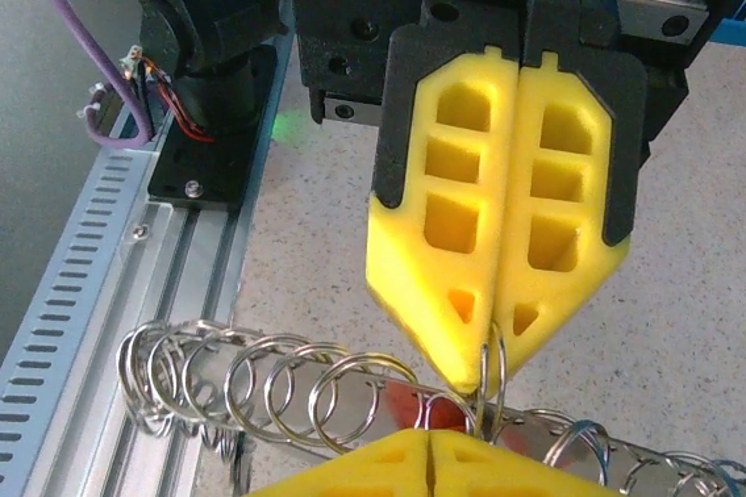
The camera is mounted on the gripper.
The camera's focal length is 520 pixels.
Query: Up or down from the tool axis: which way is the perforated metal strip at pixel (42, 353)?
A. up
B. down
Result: B.
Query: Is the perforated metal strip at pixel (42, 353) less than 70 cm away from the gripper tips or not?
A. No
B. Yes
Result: B.
